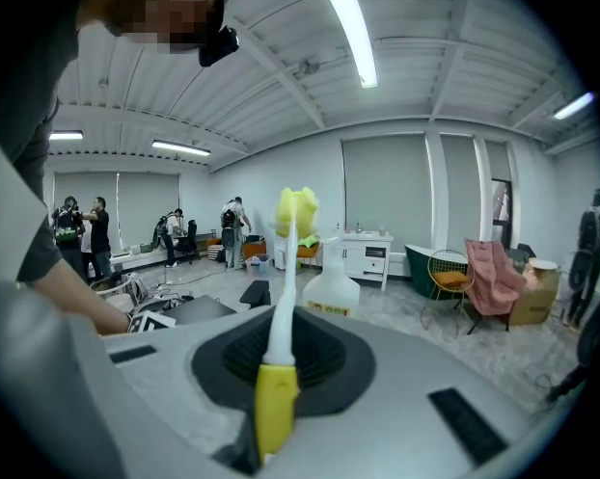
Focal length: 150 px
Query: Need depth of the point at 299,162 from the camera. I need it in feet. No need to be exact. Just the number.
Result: 9
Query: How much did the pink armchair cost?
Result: I can't tell what the pink armchair cost from this photo.
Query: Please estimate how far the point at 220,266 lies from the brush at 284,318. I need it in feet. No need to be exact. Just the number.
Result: 12
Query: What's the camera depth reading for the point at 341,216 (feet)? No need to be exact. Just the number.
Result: 9
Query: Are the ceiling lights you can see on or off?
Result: They're on.
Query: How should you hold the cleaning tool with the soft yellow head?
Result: I should grip it firmly by its handle and avoid squashing the soft head.
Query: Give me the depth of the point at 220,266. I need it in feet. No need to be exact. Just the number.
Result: 10
